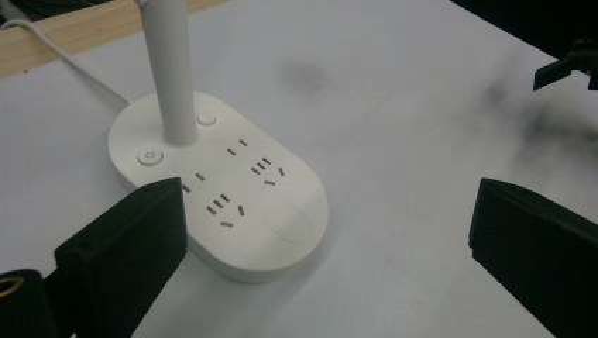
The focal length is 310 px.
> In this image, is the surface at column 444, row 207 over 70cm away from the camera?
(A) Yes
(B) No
B
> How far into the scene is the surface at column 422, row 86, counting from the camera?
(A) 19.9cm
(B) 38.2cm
B
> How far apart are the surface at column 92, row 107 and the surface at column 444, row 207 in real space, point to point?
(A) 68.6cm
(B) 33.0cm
B
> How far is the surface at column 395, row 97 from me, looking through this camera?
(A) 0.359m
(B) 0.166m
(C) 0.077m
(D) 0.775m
A
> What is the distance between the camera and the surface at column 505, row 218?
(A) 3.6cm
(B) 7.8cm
B
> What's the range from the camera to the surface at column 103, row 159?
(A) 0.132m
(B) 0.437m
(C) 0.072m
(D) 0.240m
D
